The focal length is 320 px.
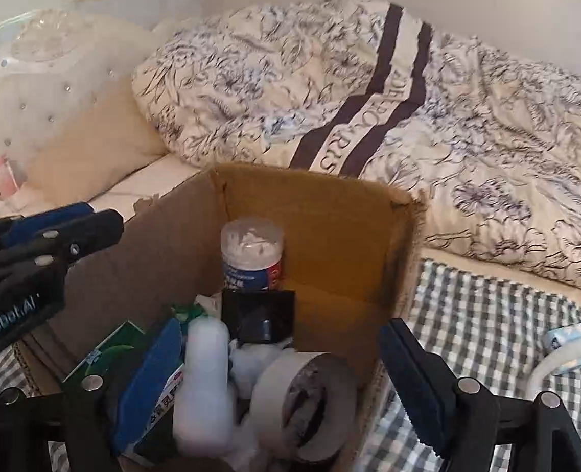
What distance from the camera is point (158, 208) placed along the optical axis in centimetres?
27.4

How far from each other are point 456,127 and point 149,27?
1313mm

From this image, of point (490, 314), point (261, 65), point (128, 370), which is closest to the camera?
point (128, 370)

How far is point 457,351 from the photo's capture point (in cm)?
27.9

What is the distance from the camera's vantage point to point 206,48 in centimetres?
66.0

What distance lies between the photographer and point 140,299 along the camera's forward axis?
0.27 m

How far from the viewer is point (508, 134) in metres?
0.50

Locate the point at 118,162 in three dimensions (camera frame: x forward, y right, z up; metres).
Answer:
(0.663, -0.412, 0.177)

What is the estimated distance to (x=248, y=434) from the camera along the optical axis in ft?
0.57

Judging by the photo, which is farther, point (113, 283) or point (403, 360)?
point (113, 283)

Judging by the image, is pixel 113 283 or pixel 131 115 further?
pixel 131 115

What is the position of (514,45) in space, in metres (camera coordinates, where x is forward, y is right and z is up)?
(0.702, 0.748, 0.630)

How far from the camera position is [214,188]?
0.33 meters

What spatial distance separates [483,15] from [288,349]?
113.8 cm

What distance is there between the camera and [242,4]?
1.16 meters

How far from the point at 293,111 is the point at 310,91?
0.11m

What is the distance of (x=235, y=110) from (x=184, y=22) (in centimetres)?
99.0

